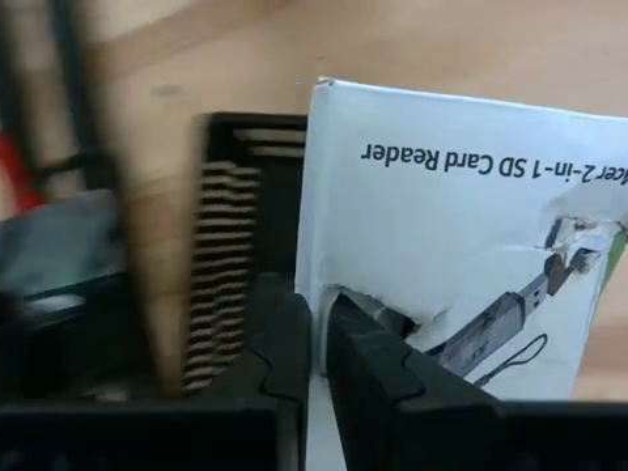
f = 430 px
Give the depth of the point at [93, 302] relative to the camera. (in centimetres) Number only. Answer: 23.7
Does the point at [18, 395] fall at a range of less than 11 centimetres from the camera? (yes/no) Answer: No.
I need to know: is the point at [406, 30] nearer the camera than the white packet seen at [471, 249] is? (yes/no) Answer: No.
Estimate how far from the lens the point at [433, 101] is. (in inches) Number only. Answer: 4.1
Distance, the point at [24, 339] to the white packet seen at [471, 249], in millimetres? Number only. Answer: 195
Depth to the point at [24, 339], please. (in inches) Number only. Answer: 7.3
